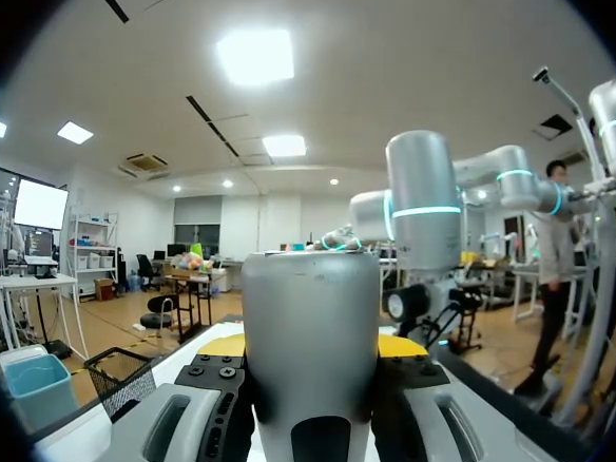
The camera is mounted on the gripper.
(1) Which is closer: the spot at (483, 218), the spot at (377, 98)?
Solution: spot at (377, 98)
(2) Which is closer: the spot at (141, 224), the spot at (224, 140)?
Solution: spot at (224, 140)
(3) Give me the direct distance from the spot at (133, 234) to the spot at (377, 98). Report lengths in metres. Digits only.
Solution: 5.46
